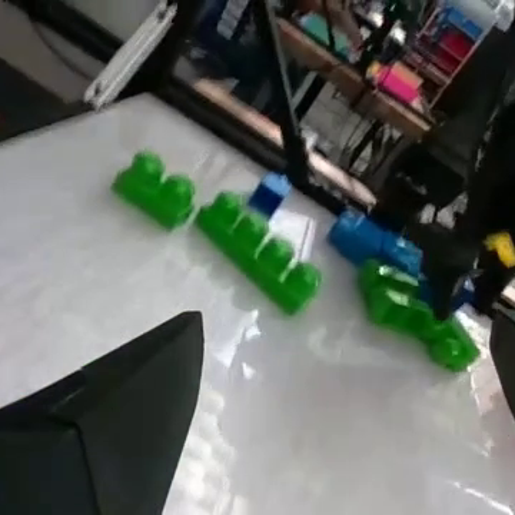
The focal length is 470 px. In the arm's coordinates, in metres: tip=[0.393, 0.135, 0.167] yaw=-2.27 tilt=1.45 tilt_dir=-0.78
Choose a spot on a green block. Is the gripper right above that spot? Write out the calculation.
Green block: at (235, 226)
Where the gripper would land: below the image
Error right in the image ≈ -0.003 m
Error up in the image ≈ 0.290 m
Image right, in the arm's axes = (cos(yaw), sin(yaw)) = (cos(-2.27), sin(-2.27)) = (-0.644, -0.765)
Image up, in the arm's axes = (-sin(yaw), cos(yaw)) = (0.765, -0.644)
Move = error right · image right + error up · image up = -0.003 · (-0.644, -0.765) + 0.290 · (0.765, -0.644) = (0.224, -0.184) m
Goal = tip + move = (0.393, 0.135) + (0.224, -0.184) = (0.617, -0.049) m
Distance to move = √(0.224² + (-0.184)²) = 0.290 m
Lined up (within 0.02 m)? 0.290 ≥ 0.02, so no
